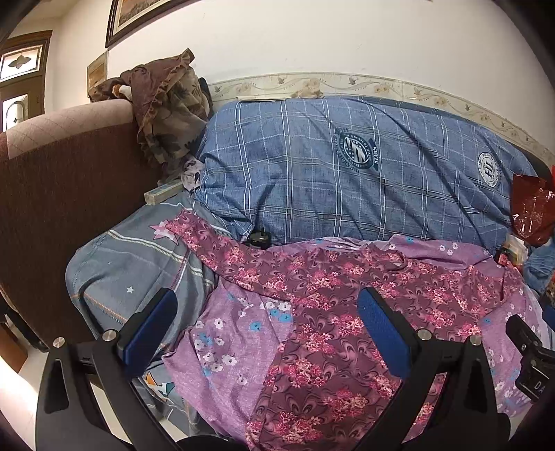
The distance between the lens and point <340, 341> is 12.8 inches.
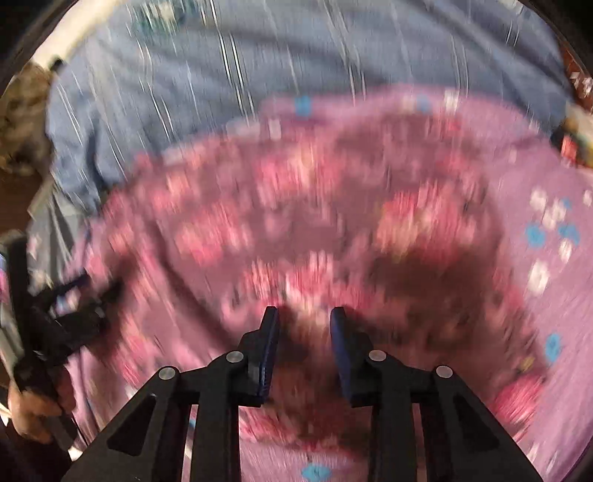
The distance between the lens and point <439, 132> is 6.1 inches.
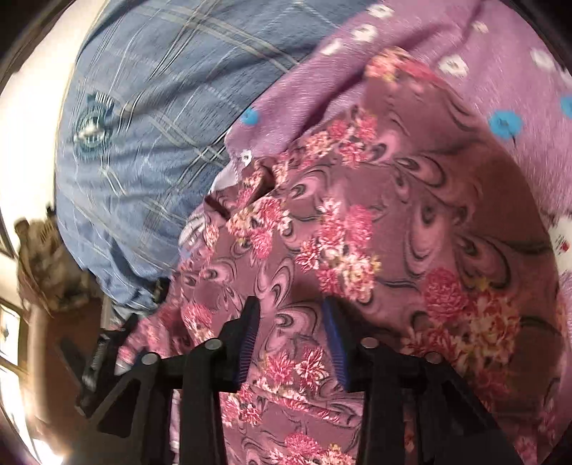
The distance between the lens and point <326, 183> is 5.2 inches.
